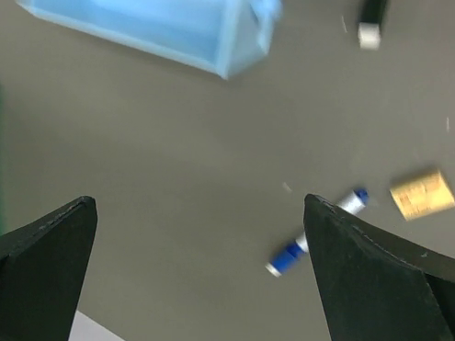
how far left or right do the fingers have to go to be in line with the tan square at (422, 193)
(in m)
0.153 right
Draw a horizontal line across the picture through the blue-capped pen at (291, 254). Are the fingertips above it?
Yep.
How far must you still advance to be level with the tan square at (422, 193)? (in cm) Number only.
5.8
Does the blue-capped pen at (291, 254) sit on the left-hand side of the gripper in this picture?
Nope.
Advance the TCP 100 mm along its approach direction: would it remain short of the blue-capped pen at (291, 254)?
Nope.
